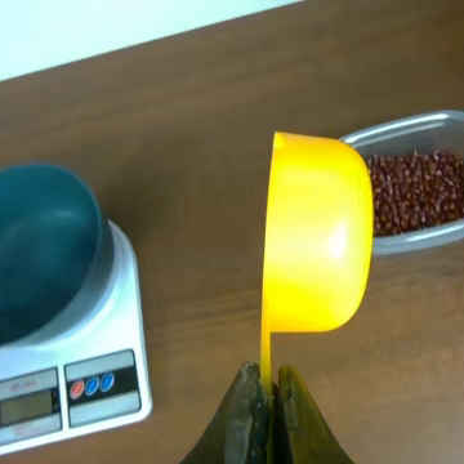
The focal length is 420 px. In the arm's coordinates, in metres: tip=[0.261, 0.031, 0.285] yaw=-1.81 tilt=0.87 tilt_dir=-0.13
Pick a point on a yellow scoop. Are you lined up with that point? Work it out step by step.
Yellow scoop: pixel (319, 213)
Spot straight below the gripper: (319, 415)
Offset right in the image: about 0.012 m
Offset up in the image: about 0.038 m
Image right, in the arm's axes = (cos(yaw), sin(yaw)) = (cos(-1.81), sin(-1.81)) = (-0.237, -0.972)
Image up, in the arm's axes = (-sin(yaw), cos(yaw)) = (0.972, -0.237)
Move = offset right * image right + offset up * image up = 0.012 * (-0.237, -0.972) + 0.038 * (0.972, -0.237) = (0.034, -0.021) m
New position = tip + move = (0.261, 0.031) + (0.034, -0.021) = (0.295, 0.010) m
Distance to move = sqrt(0.034^2 + (-0.021)^2) = 0.040 m
Lined up (within 0.02 m)? 0.040 >= 0.02, so no
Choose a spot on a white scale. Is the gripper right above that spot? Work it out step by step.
White scale: pixel (66, 391)
Spot straight below the gripper: (319, 415)
Offset right in the image: about -0.227 m
Offset up in the image: about 0.018 m
Image right, in the arm's axes = (cos(yaw), sin(yaw)) = (cos(-1.81), sin(-1.81)) = (-0.237, -0.972)
Image up, in the arm's axes = (-sin(yaw), cos(yaw)) = (0.972, -0.237)
Move = offset right * image right + offset up * image up = -0.227 * (-0.237, -0.972) + 0.018 * (0.972, -0.237) = (0.071, 0.216) m
New position = tip + move = (0.261, 0.031) + (0.071, 0.216) = (0.332, 0.247) m
Distance to move = sqrt(0.071^2 + 0.216^2) = 0.227 m
Lined up (within 0.02 m)? 0.227 >= 0.02, so no
